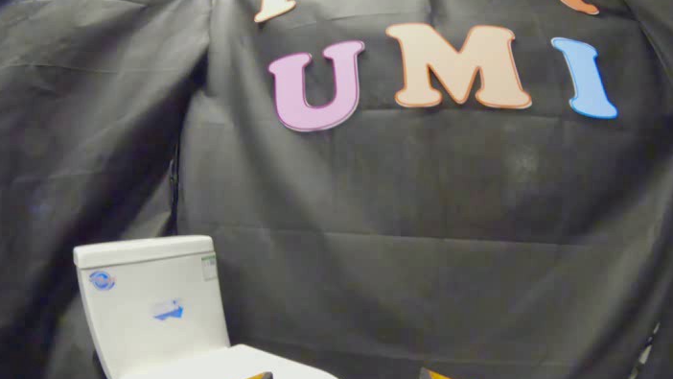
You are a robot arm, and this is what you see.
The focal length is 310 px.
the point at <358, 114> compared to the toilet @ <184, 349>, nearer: The toilet @ <184, 349>
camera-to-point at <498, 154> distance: 662 millimetres
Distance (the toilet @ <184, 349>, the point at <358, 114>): 766 millimetres
